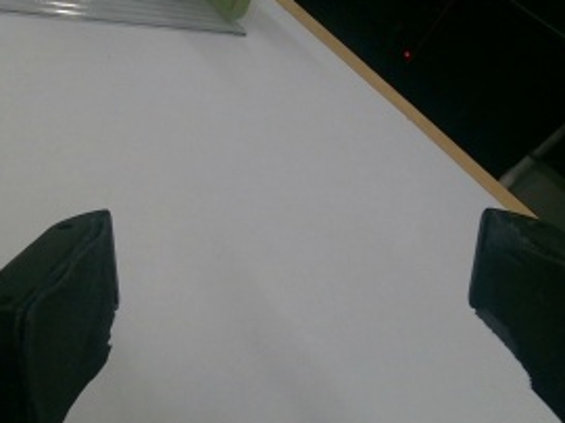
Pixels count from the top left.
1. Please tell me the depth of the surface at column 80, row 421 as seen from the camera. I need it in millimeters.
143 mm
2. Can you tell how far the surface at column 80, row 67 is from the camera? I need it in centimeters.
26.9 cm
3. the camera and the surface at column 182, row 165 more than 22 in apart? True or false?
false
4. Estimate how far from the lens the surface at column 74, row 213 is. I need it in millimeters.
195 mm
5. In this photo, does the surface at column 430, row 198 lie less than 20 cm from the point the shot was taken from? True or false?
false
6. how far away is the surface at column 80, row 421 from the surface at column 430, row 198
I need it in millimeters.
295 mm
